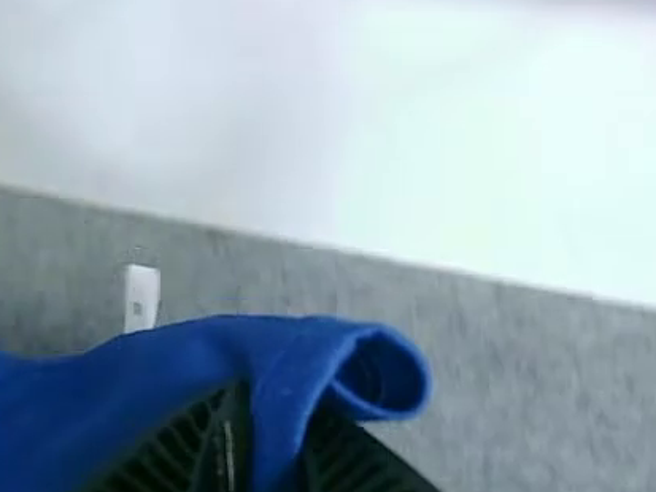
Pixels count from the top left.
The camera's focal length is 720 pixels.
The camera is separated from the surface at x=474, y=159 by 44 cm.
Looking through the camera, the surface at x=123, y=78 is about 48 cm away.
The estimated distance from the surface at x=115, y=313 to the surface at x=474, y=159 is 26 cm.
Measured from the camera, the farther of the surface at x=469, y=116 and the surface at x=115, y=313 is the surface at x=115, y=313.
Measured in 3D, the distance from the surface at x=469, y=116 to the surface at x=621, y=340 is 18 cm.
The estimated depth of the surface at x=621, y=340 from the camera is 46 cm.
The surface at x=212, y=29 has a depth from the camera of 43 cm.
